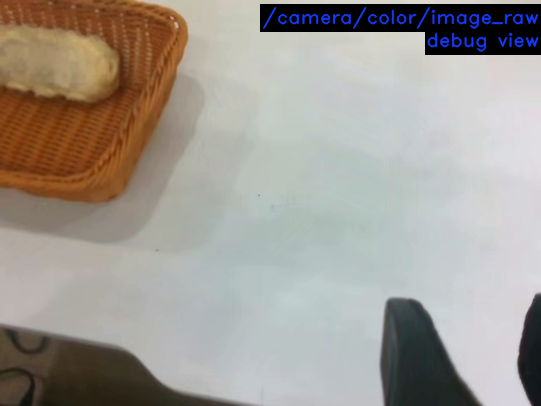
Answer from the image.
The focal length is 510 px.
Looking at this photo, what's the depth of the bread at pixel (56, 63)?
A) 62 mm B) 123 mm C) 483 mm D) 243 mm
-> C)
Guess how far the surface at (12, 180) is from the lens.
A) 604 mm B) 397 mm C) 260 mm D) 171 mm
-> B)
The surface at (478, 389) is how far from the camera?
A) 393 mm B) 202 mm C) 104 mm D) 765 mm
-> A)
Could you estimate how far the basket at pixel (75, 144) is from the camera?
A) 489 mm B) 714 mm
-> A)
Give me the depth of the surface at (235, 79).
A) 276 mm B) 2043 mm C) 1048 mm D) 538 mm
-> D)
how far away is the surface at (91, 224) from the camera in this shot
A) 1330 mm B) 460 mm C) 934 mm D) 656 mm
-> B)
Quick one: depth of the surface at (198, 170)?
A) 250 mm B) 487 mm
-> B)
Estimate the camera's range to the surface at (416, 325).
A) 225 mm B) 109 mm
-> B)
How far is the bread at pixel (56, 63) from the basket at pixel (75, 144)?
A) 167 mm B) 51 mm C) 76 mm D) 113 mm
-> C)
